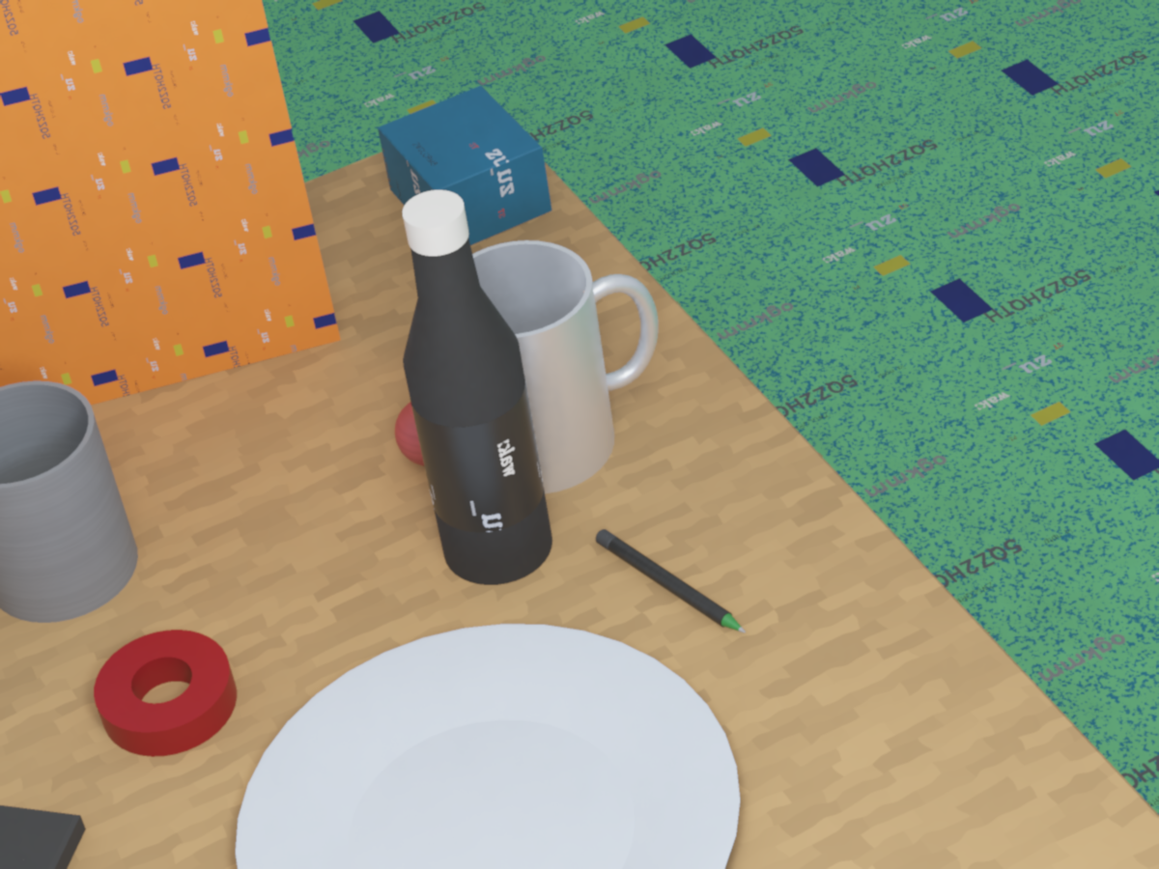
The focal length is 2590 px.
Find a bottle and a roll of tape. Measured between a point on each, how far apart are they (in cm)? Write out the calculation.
Bottle: pixel (470, 406), depth: about 130.2 cm
Roll of tape: pixel (176, 714), depth: about 131.9 cm
Gap across the image: about 21.7 cm
Depth gap = 131.9 - 130.2 = 1.7 cm
Straight-line distance = sqrt(gap across the image^2 + depth gap^2) = sqrt(21.7^2 + 1.7^2) = 21.8 cm
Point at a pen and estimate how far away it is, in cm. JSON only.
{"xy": [667, 580], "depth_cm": 136.4}
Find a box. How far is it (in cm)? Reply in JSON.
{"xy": [468, 161], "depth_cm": 158.9}
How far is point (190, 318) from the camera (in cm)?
151.6
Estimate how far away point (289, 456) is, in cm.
148.4
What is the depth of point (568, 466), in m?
1.427
